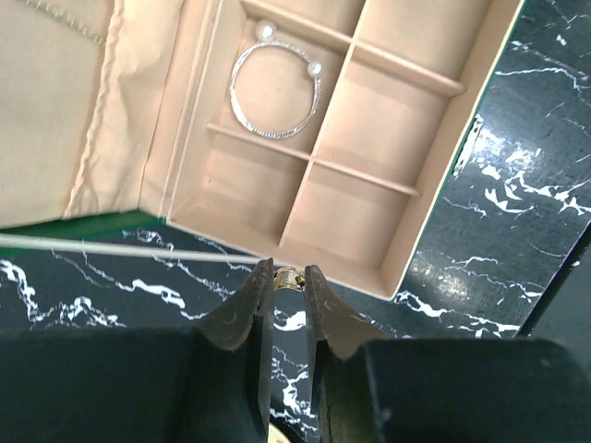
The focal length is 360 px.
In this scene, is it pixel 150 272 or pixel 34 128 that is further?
pixel 150 272

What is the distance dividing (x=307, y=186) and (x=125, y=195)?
13.2cm

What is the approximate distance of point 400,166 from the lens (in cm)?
27.6

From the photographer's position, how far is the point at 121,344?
3.3cm

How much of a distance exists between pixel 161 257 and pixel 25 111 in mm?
172

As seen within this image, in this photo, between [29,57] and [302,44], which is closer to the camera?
[29,57]

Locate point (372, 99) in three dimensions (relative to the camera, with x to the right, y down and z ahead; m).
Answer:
(0.056, -0.094, 0.267)

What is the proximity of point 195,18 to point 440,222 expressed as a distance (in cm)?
22.9

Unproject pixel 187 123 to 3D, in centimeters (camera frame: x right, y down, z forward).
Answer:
(-7.1, -6.7, 23.5)

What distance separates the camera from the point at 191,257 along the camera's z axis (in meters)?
0.32

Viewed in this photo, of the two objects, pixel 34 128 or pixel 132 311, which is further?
pixel 132 311

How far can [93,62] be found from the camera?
0.613 feet

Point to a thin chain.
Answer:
(64, 15)

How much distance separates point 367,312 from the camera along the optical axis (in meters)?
0.32

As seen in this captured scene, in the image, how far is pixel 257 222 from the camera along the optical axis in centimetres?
29.8

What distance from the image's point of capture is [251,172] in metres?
0.29

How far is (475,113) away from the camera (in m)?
0.21

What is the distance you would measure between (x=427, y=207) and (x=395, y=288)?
0.06m

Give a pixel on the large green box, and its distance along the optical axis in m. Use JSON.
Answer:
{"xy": [419, 226], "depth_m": 0.235}
